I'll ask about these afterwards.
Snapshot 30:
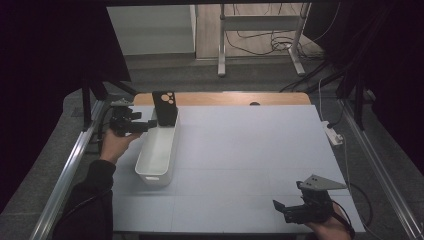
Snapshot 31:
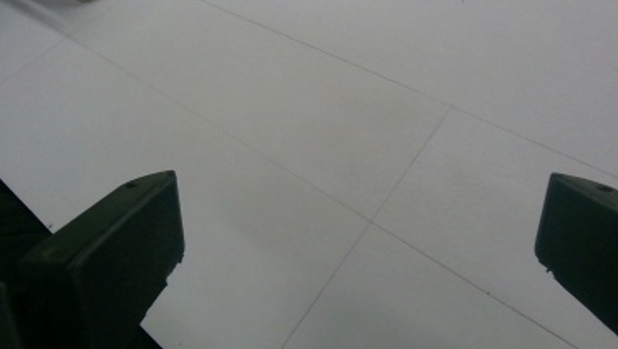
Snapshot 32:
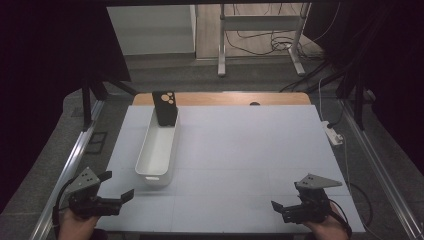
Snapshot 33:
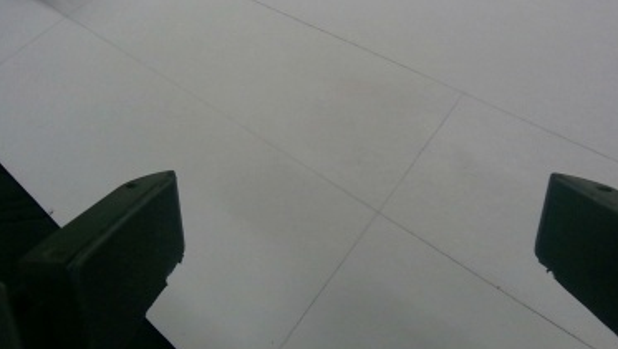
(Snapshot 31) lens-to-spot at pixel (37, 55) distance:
31 centimeters
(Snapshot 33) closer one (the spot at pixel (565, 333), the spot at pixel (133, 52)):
the spot at pixel (565, 333)
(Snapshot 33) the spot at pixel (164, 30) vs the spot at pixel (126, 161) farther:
the spot at pixel (164, 30)
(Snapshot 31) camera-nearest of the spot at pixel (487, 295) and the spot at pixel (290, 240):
the spot at pixel (487, 295)
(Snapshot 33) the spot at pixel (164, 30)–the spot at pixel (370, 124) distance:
18 centimeters
